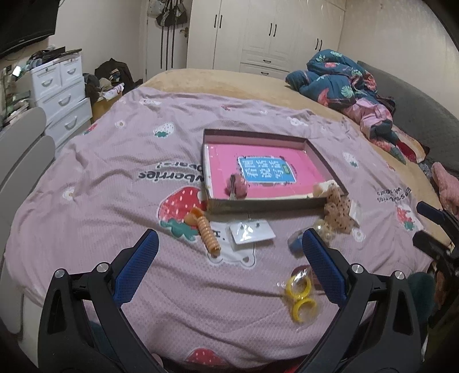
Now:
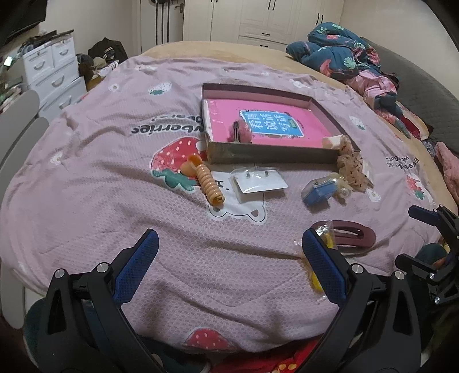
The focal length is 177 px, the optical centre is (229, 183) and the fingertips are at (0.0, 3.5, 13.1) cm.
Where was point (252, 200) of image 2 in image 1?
[244, 248]
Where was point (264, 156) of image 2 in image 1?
[256, 208]
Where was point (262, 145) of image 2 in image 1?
[255, 199]
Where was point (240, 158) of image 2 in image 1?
[235, 210]
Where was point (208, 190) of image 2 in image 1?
[207, 241]
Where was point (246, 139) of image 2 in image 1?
[242, 191]
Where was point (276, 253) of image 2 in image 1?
[262, 292]
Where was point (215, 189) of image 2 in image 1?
[214, 241]
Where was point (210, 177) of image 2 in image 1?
[209, 229]
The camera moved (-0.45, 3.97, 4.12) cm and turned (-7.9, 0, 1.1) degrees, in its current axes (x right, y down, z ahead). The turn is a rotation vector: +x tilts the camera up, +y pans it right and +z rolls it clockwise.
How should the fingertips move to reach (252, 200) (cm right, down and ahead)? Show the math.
Same point in image 1: (244, 248)
Lens distortion: too large to triangulate
Depth ≈ 21.5 cm
Right of the camera = (x - centre x) * depth / focal length = (252 - 229) * 21.5 / 177 = 2.8 cm
Down from the camera = (y - centre y) * depth / focal length = (200 - 183) * 21.5 / 177 = 2.1 cm
Offset = (right, down, depth) - fingertips = (2.8, 2.1, 21.5) - (0.0, 3.5, 13.1) = (2.8, -1.4, 8.4) cm
Would the fingertips close on that exact spot? no
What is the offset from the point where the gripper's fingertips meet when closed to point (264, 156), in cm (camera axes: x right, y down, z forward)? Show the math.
Same point in image 1: (256, 208)
Lens distortion: small
Corrected for the turn = (256, 208) rotated by (7.9, 0, -1.1) degrees = (256, 183)
Shift in y = 183 - 156 = 27 px
Pixels from centre = 183 - 183 = 0 px
Depth = (focal length * move down - pixels from centre * move ahead) / shift = (177 * 3.97 - 0 * 4.12) / 27 = (702.69 - 0) / 27 = 702.69 / 27 = 26.0 cm
Right of the camera = (x - centre x) * depth / focal length = (264 - 229) * 26.0 / 177 = 5.1 cm
Down from the camera = (y - centre y) * depth / focal length = (156 - 183) * 26.0 / 177 = -4.0 cm
Offset = (right, down, depth) - fingertips = (5.1, -4.0, 26.0) - (0.0, 3.5, 13.1) = (5.1, -7.5, 12.9) cm
Would the fingertips close on that exact spot? no
